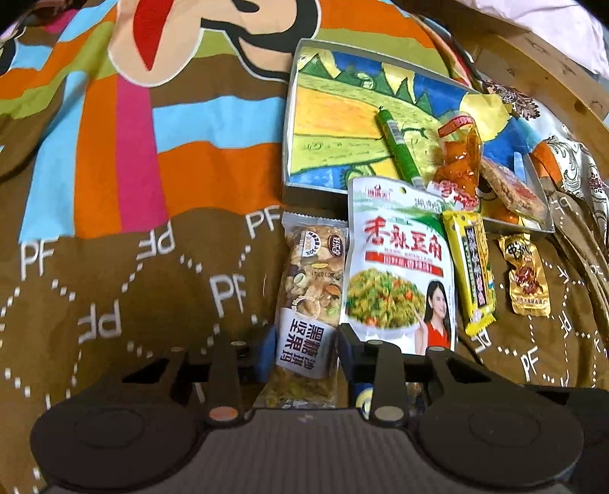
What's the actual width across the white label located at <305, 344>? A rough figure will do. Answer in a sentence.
From the image, the width of the white label located at <305, 344> is estimated at 1 in.
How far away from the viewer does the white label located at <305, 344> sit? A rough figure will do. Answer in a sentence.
The range from the camera to the white label located at <305, 344> is 5 in.
